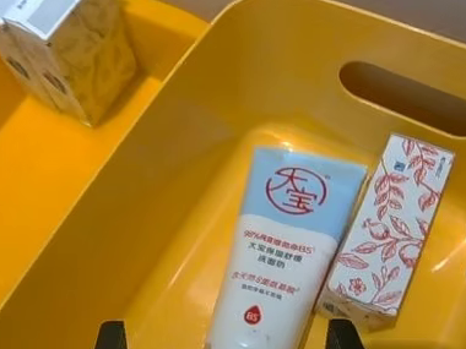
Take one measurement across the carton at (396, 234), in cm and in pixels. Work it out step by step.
Actual size ≈ 3.7 cm
Edge pixels: (354, 218), (424, 246)
Size in pixels = √((424 − 354)² + (246 − 218)²) = 75 px
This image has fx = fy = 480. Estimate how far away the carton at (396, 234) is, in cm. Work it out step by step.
Depth = focal length × actual size / size in pixels = 480 × 3.7 / 75 = 23.7 cm
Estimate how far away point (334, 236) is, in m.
0.288
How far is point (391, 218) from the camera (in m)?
0.248
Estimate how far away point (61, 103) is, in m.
0.356
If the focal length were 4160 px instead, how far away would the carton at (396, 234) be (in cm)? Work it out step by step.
Depth = focal length × actual size / size in pixels = 4160 × 3.7 / 75 = 205.2 cm
